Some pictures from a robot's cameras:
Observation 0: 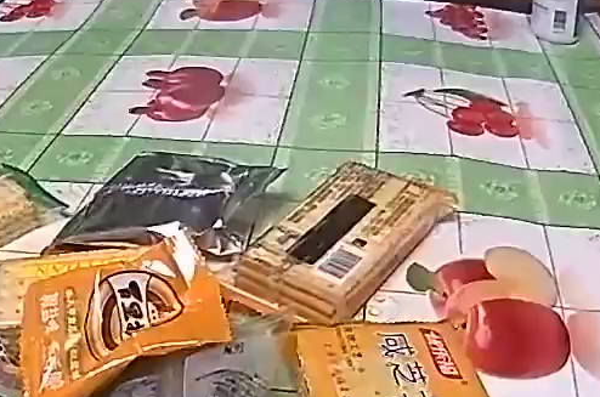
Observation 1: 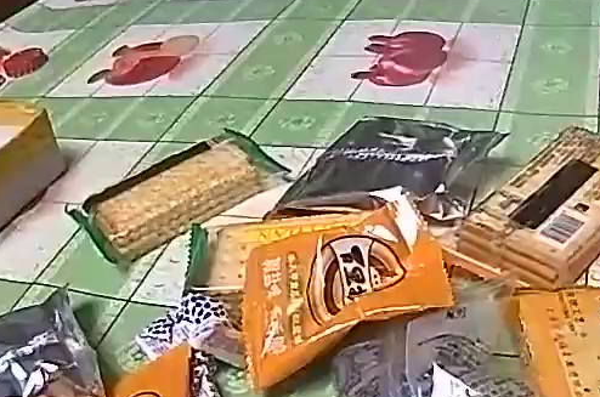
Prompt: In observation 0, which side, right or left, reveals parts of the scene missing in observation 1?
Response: right

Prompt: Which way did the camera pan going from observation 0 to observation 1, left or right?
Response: left

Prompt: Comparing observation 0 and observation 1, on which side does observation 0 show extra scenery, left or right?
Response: right

